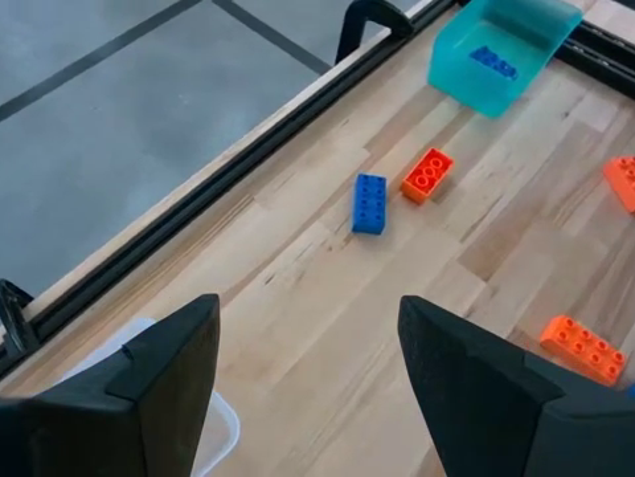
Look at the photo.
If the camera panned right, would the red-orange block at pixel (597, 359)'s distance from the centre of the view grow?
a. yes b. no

b

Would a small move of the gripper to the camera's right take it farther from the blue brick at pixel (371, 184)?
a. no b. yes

a

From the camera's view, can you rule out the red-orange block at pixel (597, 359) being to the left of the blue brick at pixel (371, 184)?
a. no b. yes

b

